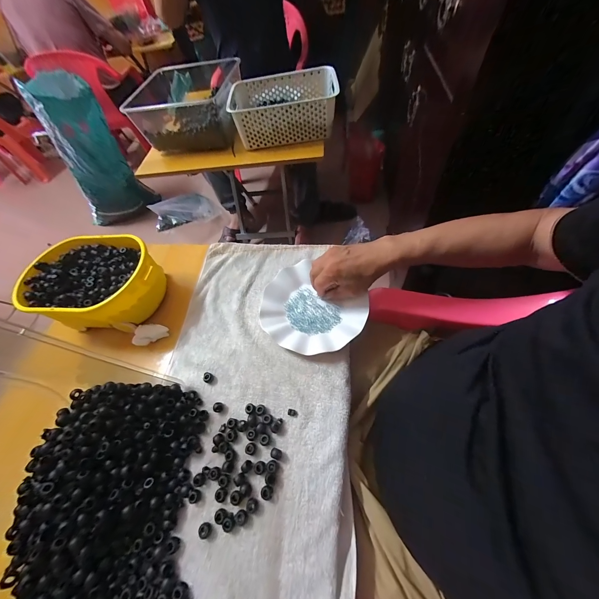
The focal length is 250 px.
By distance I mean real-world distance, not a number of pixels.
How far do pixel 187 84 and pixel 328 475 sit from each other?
206.3cm

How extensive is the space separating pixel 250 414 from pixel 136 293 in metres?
0.28

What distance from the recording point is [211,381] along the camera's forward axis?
40.8 cm

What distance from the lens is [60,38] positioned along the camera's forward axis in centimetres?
123.7

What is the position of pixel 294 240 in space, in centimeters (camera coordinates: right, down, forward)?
(-2.3, -27.7, 117.8)

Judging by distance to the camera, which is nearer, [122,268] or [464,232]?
[464,232]

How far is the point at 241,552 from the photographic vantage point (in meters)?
0.30

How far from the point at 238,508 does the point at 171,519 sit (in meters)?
0.09

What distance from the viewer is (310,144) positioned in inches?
29.71

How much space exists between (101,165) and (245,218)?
73.5 centimetres

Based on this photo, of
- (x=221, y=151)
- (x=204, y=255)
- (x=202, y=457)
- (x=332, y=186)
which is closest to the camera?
(x=202, y=457)

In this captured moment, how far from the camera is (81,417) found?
338 mm

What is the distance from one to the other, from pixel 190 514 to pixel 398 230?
123.2 cm

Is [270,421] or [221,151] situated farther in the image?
[221,151]

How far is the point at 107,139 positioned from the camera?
48.81 inches

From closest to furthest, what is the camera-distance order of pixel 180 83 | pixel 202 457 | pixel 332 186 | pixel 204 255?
pixel 202 457 → pixel 204 255 → pixel 332 186 → pixel 180 83

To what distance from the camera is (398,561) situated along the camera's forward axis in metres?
0.30

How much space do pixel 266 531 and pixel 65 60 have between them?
2.06m

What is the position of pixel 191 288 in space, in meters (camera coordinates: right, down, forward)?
(-0.231, -0.023, 0.538)

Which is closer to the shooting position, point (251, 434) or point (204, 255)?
point (251, 434)

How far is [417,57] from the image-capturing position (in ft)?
2.68

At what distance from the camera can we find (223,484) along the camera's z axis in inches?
13.04

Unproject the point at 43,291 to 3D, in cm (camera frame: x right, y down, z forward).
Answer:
(-45.8, -1.3, 45.1)
